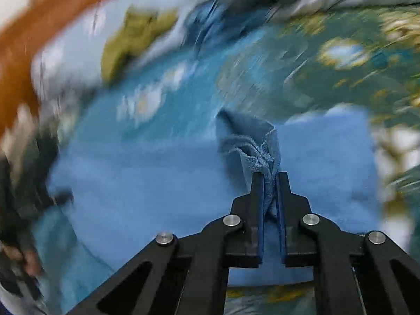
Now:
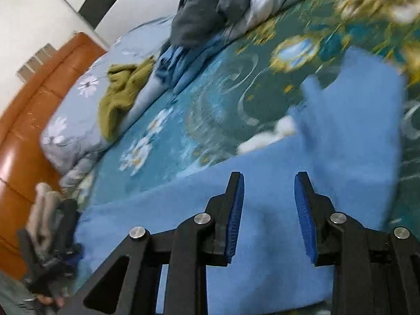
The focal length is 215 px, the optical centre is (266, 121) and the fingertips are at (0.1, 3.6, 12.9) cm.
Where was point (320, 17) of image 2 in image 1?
[368, 31]
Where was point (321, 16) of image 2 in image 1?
[369, 31]
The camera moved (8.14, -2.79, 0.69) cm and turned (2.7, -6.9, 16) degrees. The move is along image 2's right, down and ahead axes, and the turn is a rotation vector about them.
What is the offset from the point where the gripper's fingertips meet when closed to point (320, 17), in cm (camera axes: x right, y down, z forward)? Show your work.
In image 1: (368, 31)
Lens distortion: too large to triangulate
Depth ≈ 29.4 cm
Right of the camera ≈ 8.3 cm
Down from the camera ≈ -16.1 cm
Offset = (right, down, depth) - fingertips = (8.3, -16.1, 29.4) - (0.1, 3.6, 12.9) = (8.2, -19.7, 16.5) cm
Would closing now pinch that exact spot? no
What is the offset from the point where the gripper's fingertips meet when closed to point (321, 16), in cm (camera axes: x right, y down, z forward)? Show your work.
In image 1: (369, 31)
Lens distortion: too large to triangulate
Depth ≈ 29.3 cm
Right of the camera ≈ 8.5 cm
Down from the camera ≈ -16.1 cm
Offset = (right, down, depth) - fingertips = (8.5, -16.1, 29.3) - (0.1, 3.6, 12.9) = (8.4, -19.7, 16.4) cm
Would closing now pinch that exact spot? no
